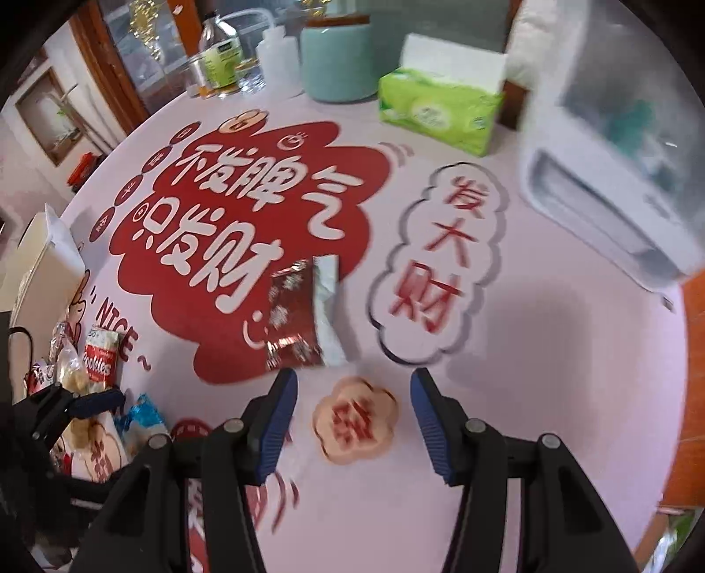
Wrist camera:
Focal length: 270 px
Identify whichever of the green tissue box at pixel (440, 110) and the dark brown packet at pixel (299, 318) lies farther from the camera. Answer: That's the green tissue box.
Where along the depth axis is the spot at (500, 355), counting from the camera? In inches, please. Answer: Estimated at 6.6 in.
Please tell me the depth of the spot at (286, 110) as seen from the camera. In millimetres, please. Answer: 304 mm or so.
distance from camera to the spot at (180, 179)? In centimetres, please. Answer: Depth: 26.3 cm.
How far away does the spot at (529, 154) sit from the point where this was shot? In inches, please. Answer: Roughly 6.9 in from the viewpoint.
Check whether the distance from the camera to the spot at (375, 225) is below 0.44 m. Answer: yes
